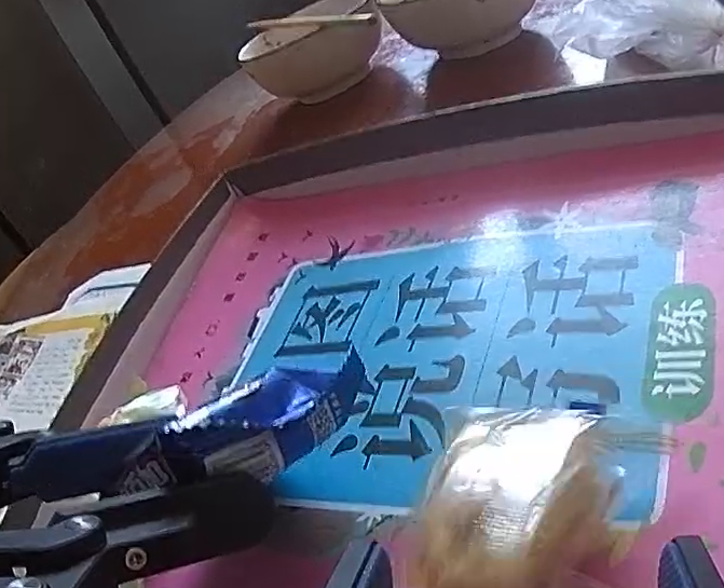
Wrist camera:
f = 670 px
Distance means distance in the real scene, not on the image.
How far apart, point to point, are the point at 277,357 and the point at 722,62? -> 23.0 cm
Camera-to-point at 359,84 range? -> 48.3 cm
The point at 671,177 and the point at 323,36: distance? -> 29.0 cm
